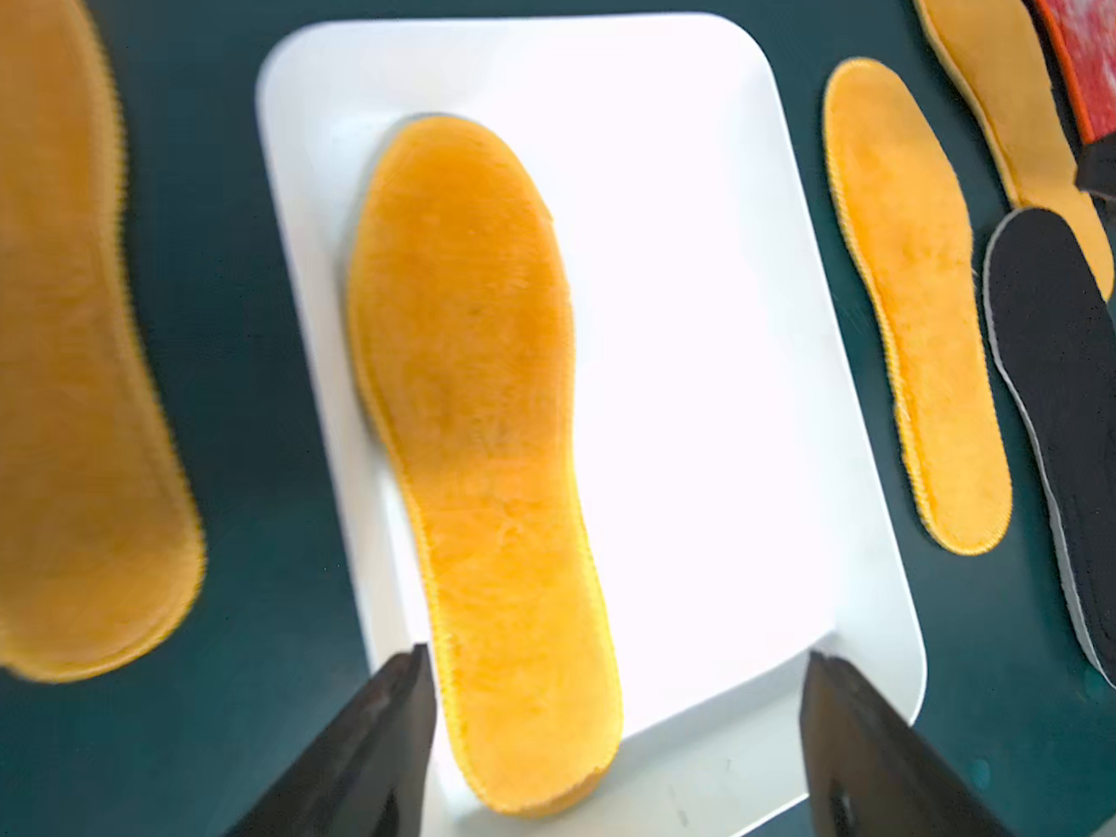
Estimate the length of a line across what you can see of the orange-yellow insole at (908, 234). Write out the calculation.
Physical size ~ 23.9 cm
Edges: (860, 59), (993, 545)
Size in the image = sqrt((993 - 860)**2 + (545 - 59)**2) = 504 px
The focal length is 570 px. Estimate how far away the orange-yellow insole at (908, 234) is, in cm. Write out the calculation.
Distance from the camera = focal length * physical size / size in the image = 570 * 23.9 / 504 = 27.0 cm
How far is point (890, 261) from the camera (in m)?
0.282
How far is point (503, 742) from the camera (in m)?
0.196
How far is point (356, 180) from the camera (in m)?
0.211
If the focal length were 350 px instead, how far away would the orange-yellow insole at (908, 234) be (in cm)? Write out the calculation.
Distance from the camera = focal length * physical size / size in the image = 350 * 23.9 / 504 = 16.6 cm
